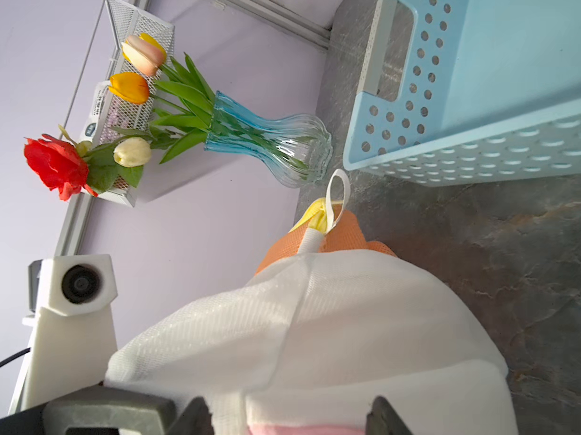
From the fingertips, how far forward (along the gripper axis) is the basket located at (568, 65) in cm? 15.4
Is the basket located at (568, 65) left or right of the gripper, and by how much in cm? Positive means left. -16.9
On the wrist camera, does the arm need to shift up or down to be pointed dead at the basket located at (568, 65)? up
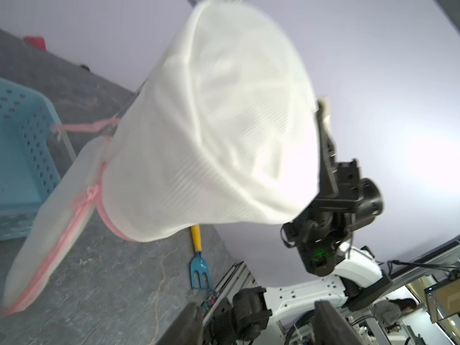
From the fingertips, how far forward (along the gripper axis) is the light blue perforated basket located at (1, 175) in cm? 23.2
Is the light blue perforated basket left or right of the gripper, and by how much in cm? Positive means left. +37.5
